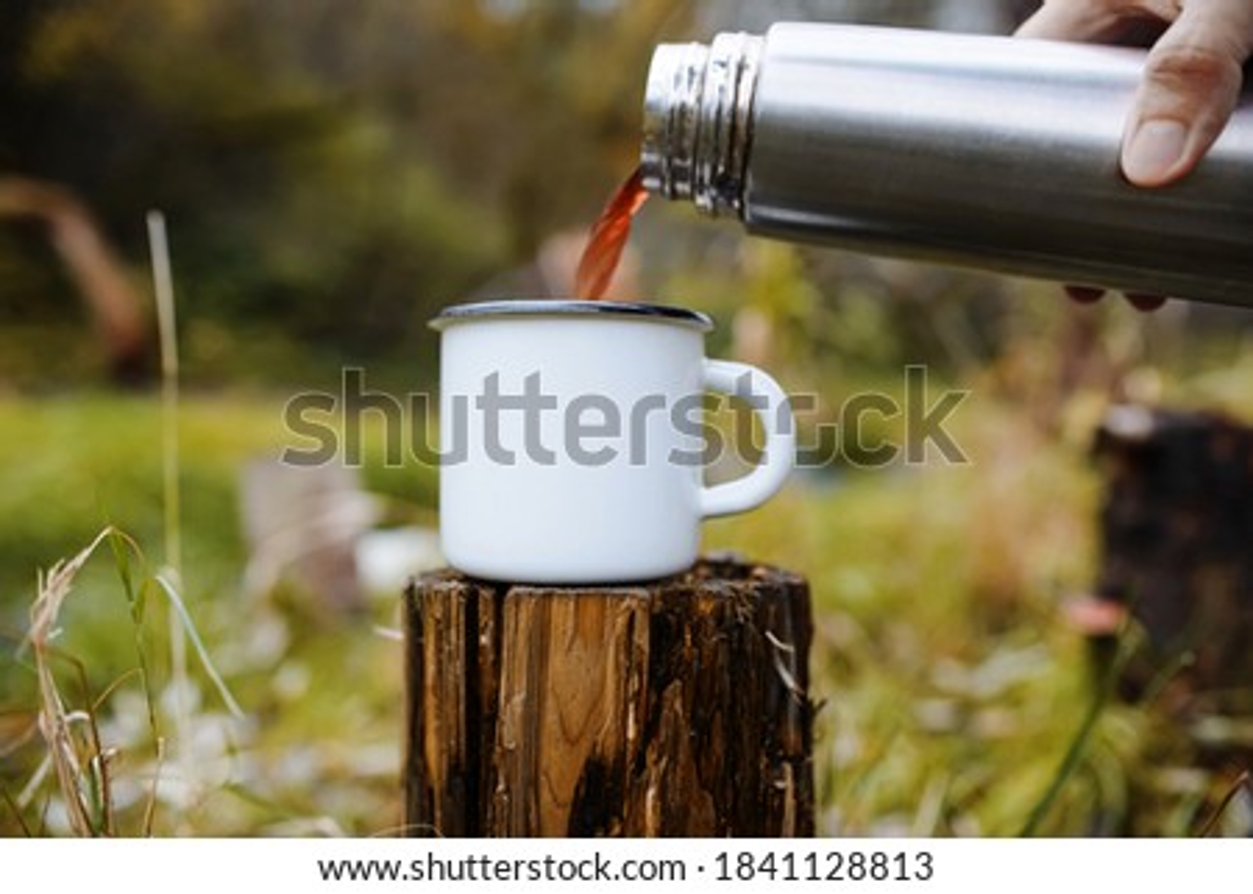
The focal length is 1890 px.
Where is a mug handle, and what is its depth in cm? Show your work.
Location: (772, 430)
Edge pixels: (750, 508), (755, 369)
Size in the image = √((755 − 750)² + (508 − 369)²) = 139 px
Real size ≈ 4.4 cm
Depth = focal length × real size / size in the image = 1890 × 4.4 / 139 = 59.8 cm
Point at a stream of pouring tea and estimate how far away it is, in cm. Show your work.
Location: (608, 240)
Edge pixels: (583, 299), (639, 168)
Size in the image = √((639 − 583)² + (299 − 168)²) = 142 px
Real size ≈ 4.7 cm
Depth = focal length × real size / size in the image = 1890 × 4.7 / 142 = 62.6 cm
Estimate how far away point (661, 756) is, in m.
0.567
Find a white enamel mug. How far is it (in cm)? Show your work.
Location: (588, 438)
Edge pixels: (441, 441), (794, 435)
Size in the image = √((794 − 441)² + (441 − 435)²) = 353 px
Real size ≈ 10.7 cm
Depth = focal length × real size / size in the image = 1890 × 10.7 / 353 = 57.3 cm
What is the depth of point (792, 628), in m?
0.606
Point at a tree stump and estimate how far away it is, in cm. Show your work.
Location: (611, 706)
Edge pixels: (407, 711), (808, 700)
Size in the image = √((808 − 407)² + (711 − 700)²) = 401 px
Real size ≈ 12.2 cm
Depth = focal length × real size / size in the image = 1890 × 12.2 / 401 = 57.5 cm
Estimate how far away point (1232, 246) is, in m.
0.571
